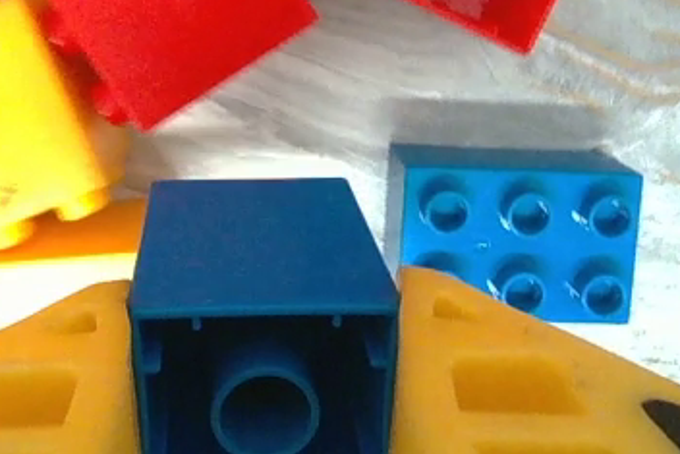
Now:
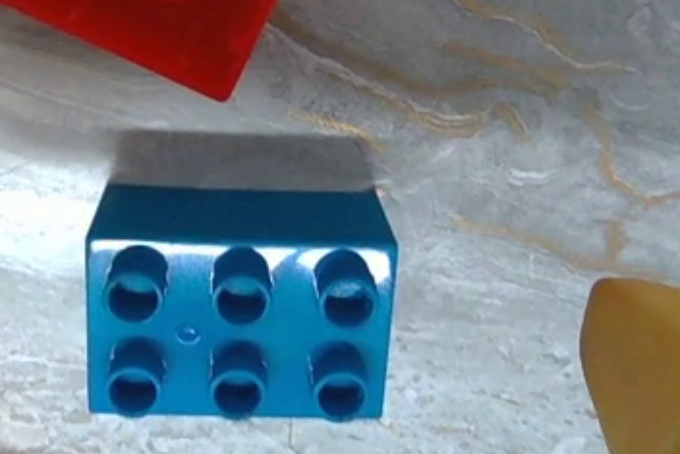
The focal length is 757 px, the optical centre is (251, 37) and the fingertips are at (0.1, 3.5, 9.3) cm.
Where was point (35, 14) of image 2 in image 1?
out of view
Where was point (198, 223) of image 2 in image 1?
[488, 159]
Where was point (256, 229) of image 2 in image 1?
[535, 162]
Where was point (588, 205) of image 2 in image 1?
out of view
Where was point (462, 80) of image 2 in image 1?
[667, 60]
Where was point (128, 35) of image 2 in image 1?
[456, 6]
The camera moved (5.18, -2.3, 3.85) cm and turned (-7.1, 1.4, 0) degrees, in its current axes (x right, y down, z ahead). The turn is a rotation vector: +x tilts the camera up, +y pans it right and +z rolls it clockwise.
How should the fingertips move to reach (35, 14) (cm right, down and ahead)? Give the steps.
Match in image 1: out of view, so can't triangulate
Depth: about 10.0 cm
Right of the camera = (x - centre x) * depth / focal length = (35 - 251) * 10.0 / 757 = -2.9 cm
Down from the camera = (y - centre y) * depth / focal length = (14 - 37) * 10.0 / 757 = -0.3 cm
Offset = (right, down, depth) - fingertips = (-2.9, -0.3, 10.0) - (0.1, 3.5, 9.3) = (-3.0, -3.8, 0.7) cm
Is that point where the fingertips would close? no
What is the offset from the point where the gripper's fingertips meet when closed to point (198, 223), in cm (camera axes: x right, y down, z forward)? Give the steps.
Match in image 1: (488, 159)
Lens distortion: small
Without the rotation = (488, 159) rotated by (7.1, -1.4, 0) degrees = (465, 64)
Disparity in x = 465 - 198 = 267 px
Pixels from centre = 465 - 251 = 214 px
Depth = (focal length * move right - pixels from centre * move ahead) / disparity = (757 * 5.18 - 214 * 3.85) / 267 = (3921.26 - 823.9) / 267 = 3097.36 / 267 = 11.6 cm
Right of the camera = (x - centre x) * depth / focal length = (198 - 251) * 11.6 / 757 = -0.8 cm
Down from the camera = (y - centre y) * depth / focal length = (223 - 37) * 11.6 / 757 = 2.9 cm
Offset = (right, down, depth) - fingertips = (-0.8, 2.9, 11.6) - (0.1, 3.5, 9.3) = (-0.9, -0.6, 2.3) cm
Is that point where the fingertips would close? no
